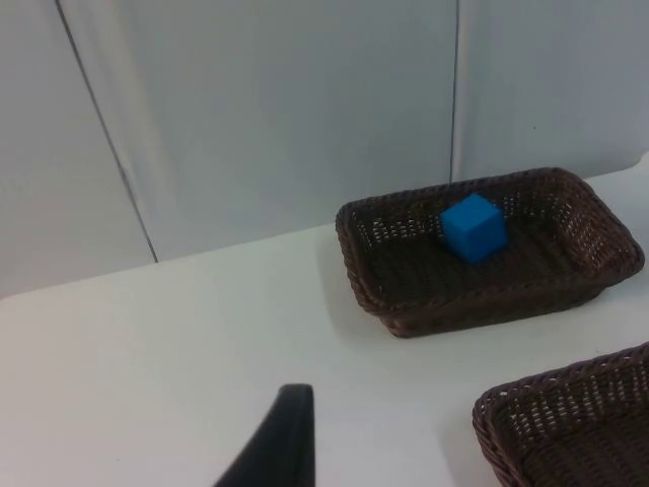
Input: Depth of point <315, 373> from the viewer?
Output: Roughly 63.6 cm from the viewpoint.
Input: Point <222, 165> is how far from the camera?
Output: Depth: 72.7 cm.
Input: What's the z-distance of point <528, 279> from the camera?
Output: Somewhere near 68.5 cm.
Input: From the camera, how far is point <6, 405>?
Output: About 64.1 cm.
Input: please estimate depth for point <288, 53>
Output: I'd say 66.1 cm.
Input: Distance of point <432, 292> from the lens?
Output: That's 68.2 cm.
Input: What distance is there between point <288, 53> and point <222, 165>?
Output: They're about 15.1 cm apart.
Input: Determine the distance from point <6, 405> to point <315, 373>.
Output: I'd say 31.8 cm.
